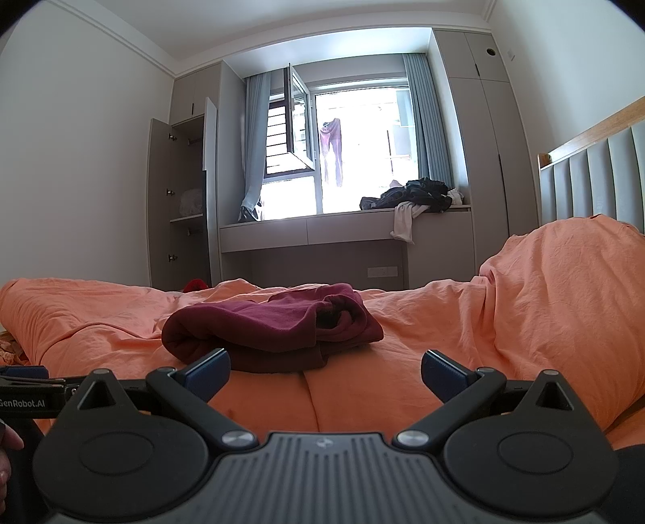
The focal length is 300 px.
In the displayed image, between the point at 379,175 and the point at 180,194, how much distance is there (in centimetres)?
186.9

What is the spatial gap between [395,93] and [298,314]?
3068 millimetres

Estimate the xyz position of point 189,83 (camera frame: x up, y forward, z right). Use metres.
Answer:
(1.859, 2.121, -1.284)

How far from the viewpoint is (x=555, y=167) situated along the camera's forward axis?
108.9 cm

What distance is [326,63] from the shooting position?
237.1cm

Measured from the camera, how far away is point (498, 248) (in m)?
1.80

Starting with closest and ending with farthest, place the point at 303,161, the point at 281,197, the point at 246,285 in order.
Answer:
the point at 246,285 → the point at 303,161 → the point at 281,197

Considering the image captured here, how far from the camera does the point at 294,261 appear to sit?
101.98 inches

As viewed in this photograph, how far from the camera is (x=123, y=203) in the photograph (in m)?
1.79

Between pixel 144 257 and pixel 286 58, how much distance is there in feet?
7.13

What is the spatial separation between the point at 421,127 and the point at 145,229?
2.45 meters

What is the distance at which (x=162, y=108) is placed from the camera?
2062 millimetres

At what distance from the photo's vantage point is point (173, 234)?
2332 mm

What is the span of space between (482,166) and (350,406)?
6.773ft

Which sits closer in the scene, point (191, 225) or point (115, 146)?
point (115, 146)

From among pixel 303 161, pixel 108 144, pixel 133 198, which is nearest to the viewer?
pixel 108 144

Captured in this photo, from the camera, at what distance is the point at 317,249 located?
254.5 cm

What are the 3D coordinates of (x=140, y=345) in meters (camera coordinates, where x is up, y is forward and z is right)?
(-0.097, 0.390, -0.287)

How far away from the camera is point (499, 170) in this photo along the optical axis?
175.4cm

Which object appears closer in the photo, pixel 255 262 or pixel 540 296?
pixel 540 296

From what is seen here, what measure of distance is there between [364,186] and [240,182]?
115.4 cm

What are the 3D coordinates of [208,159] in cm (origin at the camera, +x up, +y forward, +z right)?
(92.4, 197.9, -88.6)
